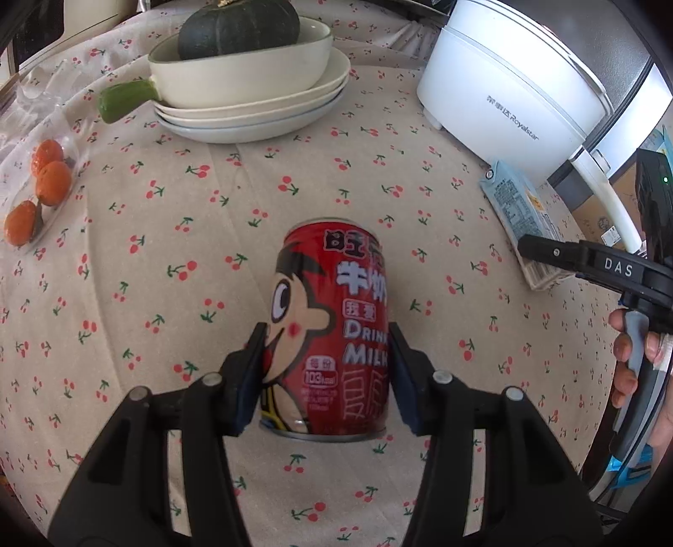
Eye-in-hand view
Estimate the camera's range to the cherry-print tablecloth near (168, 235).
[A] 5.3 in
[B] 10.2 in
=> [A] 5.3 in
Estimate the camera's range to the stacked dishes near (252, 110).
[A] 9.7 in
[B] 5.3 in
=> [B] 5.3 in
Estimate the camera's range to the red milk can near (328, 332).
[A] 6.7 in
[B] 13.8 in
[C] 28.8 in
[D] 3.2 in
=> [D] 3.2 in
